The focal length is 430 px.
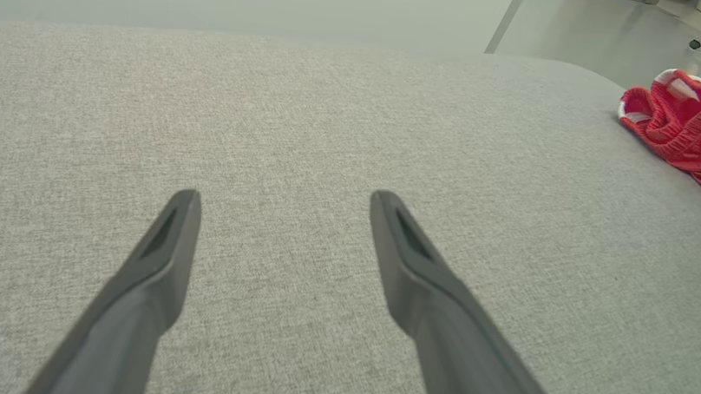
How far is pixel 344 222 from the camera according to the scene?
0.214 meters

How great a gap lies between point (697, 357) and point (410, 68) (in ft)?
0.915

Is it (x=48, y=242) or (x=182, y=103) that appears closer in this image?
(x=48, y=242)

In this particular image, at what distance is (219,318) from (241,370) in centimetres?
2.1

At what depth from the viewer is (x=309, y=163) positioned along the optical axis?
237mm

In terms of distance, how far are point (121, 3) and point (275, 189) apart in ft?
1.678

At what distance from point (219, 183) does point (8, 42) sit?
0.200 meters

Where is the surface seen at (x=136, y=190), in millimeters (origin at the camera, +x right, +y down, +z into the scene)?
(-99, -3, 183)

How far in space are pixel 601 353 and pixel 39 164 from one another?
28.0cm

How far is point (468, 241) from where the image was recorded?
0.236 metres

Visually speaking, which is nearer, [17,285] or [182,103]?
[17,285]

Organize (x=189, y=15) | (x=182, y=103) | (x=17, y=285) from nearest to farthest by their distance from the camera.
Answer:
(x=17, y=285) → (x=182, y=103) → (x=189, y=15)

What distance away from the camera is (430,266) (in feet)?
0.271

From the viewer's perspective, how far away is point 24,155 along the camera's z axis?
0.578 ft

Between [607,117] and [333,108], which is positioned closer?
[333,108]

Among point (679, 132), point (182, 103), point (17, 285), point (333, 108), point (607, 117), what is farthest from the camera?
point (607, 117)

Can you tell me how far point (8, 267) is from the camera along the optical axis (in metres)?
0.139

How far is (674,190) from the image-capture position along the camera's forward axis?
1.205ft

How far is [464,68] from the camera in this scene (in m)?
0.445

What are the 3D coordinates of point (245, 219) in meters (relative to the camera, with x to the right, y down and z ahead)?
(-0.048, 0.011, 0.193)

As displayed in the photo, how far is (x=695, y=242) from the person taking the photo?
1.054ft

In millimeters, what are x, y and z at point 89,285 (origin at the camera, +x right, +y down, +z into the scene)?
(-98, 34, 146)

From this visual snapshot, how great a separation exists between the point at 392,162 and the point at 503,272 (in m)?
0.084
